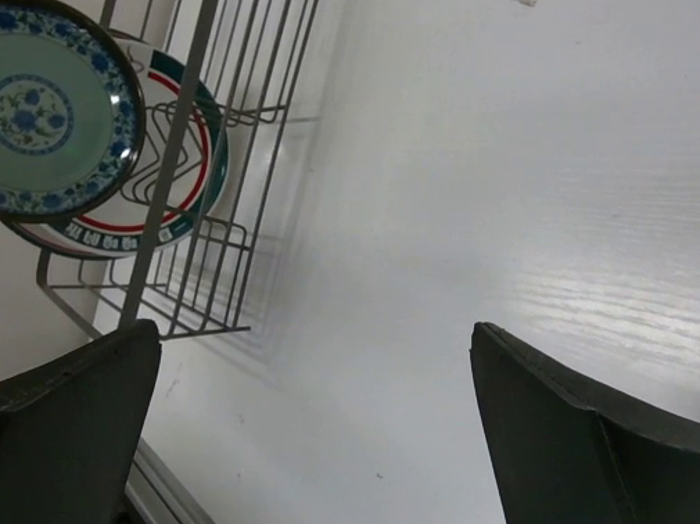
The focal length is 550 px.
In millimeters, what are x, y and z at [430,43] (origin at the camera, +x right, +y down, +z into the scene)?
(50, -137, 341)

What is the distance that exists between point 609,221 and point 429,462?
146mm

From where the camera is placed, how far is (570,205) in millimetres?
251

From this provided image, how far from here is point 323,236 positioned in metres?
0.382

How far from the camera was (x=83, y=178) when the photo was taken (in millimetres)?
386

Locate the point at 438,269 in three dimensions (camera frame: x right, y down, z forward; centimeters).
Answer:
(4.8, 0.4, 30.0)

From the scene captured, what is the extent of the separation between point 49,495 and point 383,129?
30.3 centimetres

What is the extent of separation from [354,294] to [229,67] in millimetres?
319

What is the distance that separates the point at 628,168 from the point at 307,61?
0.288 meters

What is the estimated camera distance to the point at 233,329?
42.4 centimetres

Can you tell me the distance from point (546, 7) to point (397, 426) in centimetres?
23.5

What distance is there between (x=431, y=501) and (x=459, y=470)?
0.94 inches

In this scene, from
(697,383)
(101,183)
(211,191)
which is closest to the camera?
(697,383)

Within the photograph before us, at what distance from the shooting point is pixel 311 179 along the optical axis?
40.6cm

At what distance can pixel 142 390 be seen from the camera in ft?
0.442

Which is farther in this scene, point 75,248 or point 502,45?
point 75,248

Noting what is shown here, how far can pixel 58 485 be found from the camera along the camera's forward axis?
9.4 cm

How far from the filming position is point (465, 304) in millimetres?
283

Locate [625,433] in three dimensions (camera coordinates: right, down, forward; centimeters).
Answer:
(3.8, 2.3, 7.5)

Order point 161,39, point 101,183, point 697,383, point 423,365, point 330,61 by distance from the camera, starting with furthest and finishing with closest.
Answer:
1. point 161,39
2. point 330,61
3. point 101,183
4. point 423,365
5. point 697,383

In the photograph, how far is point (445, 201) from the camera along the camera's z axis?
0.306m

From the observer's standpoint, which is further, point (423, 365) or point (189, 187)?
point (189, 187)

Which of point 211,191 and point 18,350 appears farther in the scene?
point 18,350
